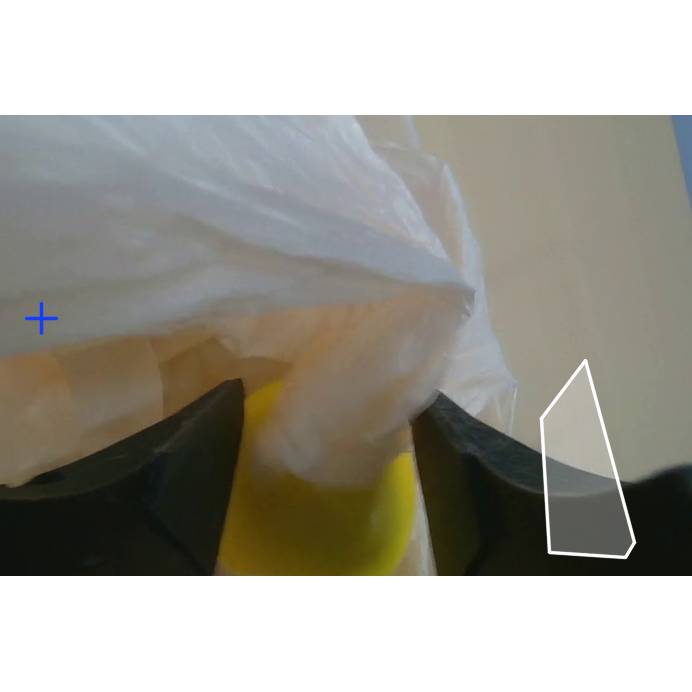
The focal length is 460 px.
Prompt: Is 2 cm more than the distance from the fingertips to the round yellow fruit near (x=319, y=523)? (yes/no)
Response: no

